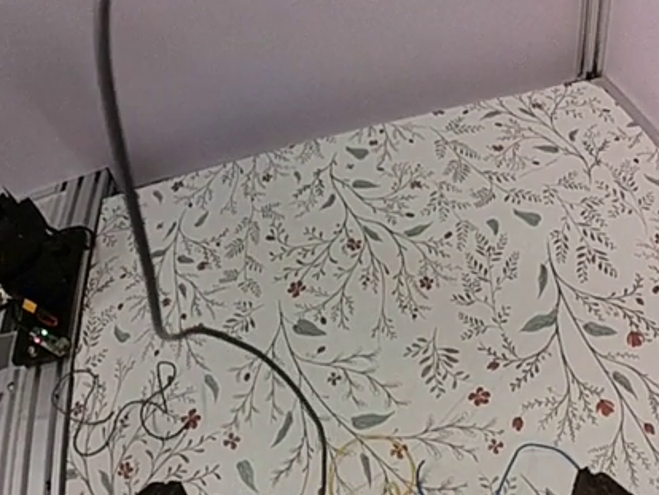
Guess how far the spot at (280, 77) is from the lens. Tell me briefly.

I'd estimate 69.2 cm.

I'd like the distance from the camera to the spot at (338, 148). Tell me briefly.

Roughly 67.0 cm.

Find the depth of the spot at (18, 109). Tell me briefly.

That's 65.5 cm.

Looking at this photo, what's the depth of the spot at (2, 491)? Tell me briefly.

Its depth is about 42.9 cm.

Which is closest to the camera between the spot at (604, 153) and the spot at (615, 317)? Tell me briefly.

The spot at (615, 317) is nearer.

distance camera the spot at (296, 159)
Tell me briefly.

About 67.0 cm.

